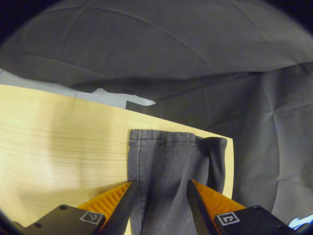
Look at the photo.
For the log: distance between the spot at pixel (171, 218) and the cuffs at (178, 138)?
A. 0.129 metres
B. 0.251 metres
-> A.
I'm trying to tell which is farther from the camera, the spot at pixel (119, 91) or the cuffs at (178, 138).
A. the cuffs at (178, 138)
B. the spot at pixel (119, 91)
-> B.
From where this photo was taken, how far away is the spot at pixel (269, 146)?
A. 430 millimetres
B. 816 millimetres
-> A.
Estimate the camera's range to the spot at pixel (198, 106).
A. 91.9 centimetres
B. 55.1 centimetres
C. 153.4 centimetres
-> A.
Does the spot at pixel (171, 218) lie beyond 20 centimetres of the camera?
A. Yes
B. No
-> B.
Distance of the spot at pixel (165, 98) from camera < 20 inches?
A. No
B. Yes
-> A.
